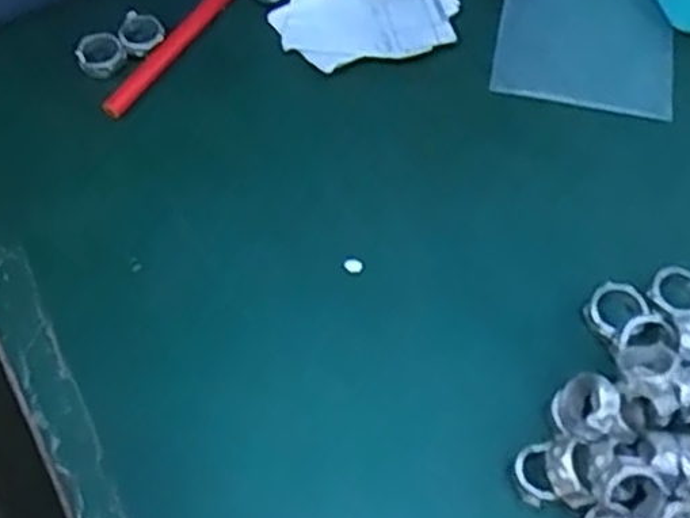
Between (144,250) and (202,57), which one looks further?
(202,57)

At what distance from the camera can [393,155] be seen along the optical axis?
0.398m

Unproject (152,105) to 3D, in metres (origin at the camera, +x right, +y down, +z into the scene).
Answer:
(-0.088, -0.071, 0.404)

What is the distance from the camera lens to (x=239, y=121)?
402 millimetres

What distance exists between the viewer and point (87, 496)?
31.5cm

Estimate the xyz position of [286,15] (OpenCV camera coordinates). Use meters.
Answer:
(-0.028, -0.118, 0.430)

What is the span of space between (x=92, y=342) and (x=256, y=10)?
0.599 feet

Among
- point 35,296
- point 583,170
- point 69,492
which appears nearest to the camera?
point 69,492

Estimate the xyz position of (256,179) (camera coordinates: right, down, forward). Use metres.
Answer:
(-0.039, -0.035, 0.389)

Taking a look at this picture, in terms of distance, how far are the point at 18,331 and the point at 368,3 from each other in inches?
8.89

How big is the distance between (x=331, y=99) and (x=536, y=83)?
9.4cm

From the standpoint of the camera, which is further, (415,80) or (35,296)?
(415,80)

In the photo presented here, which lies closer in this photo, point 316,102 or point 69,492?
point 69,492

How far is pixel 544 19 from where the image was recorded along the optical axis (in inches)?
17.30

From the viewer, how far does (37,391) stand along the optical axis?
33.4 cm

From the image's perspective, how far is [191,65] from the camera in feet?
1.361

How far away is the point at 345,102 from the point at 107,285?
13.7 centimetres

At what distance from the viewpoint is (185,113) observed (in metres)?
0.402

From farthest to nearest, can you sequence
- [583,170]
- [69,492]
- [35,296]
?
[583,170] → [35,296] → [69,492]

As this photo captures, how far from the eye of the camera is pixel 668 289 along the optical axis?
36.9 centimetres

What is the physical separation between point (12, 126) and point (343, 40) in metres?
0.159

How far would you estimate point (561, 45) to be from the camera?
0.431m
